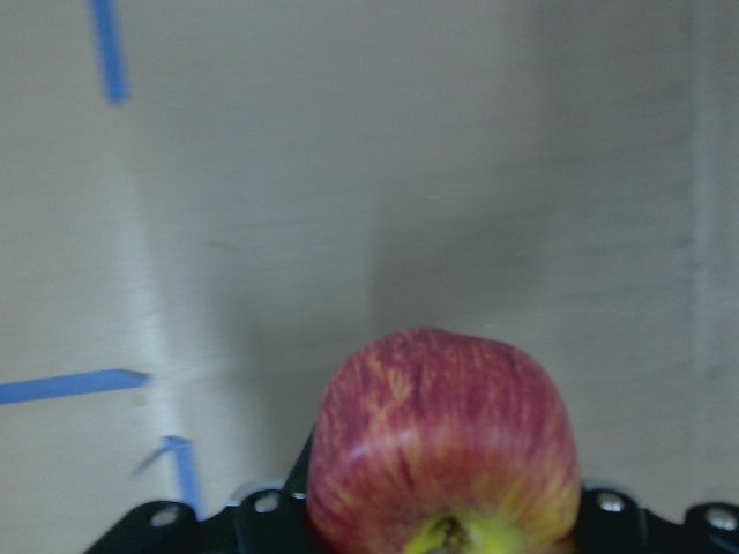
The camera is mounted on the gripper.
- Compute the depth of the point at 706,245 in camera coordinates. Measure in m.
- Close to 0.222 m.
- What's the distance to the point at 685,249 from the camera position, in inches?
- It's about 8.8 in away.
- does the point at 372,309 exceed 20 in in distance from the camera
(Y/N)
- N
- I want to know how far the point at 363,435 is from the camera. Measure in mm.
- Approximately 101 mm.
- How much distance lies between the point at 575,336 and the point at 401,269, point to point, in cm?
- About 8.0 cm apart.
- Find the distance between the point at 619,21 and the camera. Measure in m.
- The depth is 0.208 m.
